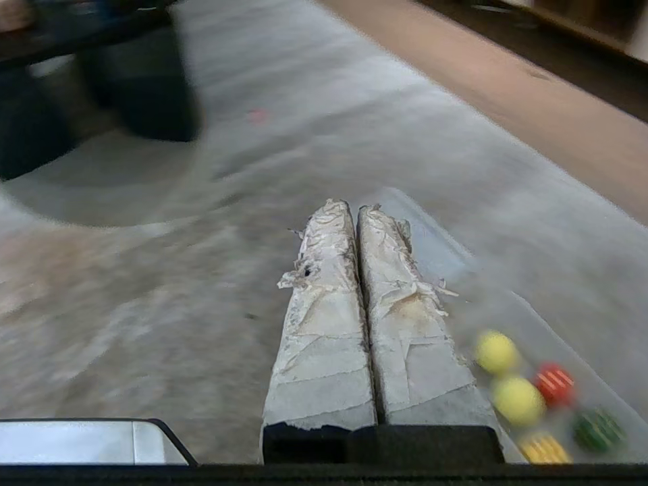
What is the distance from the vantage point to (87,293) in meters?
0.891

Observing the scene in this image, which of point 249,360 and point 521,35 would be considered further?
point 521,35

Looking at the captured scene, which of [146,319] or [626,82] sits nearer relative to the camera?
[146,319]

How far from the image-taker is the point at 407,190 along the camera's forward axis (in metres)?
1.019

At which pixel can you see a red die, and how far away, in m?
(555,384), 0.658 m

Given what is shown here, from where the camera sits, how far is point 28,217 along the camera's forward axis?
41.45 inches

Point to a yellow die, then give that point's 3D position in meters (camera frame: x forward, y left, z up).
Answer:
[544,448], at (0.602, -0.307, -0.287)

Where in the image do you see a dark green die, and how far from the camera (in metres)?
[598, 430], 0.615 metres

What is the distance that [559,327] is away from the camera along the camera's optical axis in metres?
0.776

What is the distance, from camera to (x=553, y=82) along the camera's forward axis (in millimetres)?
1276

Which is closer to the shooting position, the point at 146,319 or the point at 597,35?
the point at 146,319

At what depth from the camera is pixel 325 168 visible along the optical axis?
3.571ft

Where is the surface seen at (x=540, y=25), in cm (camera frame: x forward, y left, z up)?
(148.8, -74.0, 74.6)

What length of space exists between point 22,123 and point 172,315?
0.691 metres

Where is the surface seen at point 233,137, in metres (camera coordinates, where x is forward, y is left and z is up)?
(1.199, 0.252, 0.293)

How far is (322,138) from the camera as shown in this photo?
116.6cm

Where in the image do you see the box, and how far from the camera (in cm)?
[530, 317], 78.7 cm

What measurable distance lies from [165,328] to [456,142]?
0.829m

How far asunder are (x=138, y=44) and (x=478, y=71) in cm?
97.4

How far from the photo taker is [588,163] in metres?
1.048

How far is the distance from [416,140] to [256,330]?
653mm
